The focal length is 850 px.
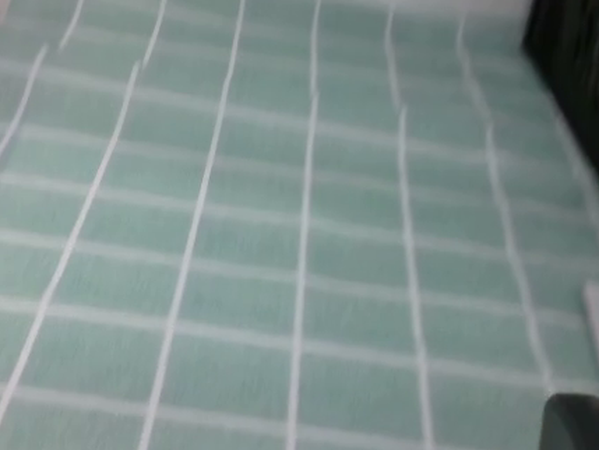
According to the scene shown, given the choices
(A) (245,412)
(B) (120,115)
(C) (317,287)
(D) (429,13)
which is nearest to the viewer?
(A) (245,412)

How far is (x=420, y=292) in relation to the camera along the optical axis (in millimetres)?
360

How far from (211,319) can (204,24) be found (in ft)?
0.831

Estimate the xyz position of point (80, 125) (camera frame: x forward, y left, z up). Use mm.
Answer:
(420, 108, 49)

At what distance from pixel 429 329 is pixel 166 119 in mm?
181

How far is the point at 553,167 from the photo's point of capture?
45.6 cm

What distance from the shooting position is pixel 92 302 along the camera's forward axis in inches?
12.83

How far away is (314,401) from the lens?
11.95 inches

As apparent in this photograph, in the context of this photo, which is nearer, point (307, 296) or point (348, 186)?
point (307, 296)

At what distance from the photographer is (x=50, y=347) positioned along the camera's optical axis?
0.306 meters

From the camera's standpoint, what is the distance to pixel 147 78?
0.464 m

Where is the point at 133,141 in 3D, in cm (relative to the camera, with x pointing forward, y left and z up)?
(41.6, 8.2, 4.1)

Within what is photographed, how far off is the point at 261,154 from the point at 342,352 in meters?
0.135

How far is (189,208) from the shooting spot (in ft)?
1.249

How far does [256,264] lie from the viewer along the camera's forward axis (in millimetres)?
357

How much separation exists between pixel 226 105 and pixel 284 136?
3.9 cm

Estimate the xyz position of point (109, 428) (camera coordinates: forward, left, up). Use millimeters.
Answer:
(282, 63, -68)

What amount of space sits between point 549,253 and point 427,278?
0.067m

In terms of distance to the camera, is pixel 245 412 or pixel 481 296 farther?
pixel 481 296

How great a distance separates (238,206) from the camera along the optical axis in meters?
0.388

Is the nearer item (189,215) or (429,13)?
(189,215)

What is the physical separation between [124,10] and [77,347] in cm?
27.7

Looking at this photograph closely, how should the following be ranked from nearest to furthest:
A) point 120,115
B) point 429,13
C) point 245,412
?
point 245,412 < point 120,115 < point 429,13
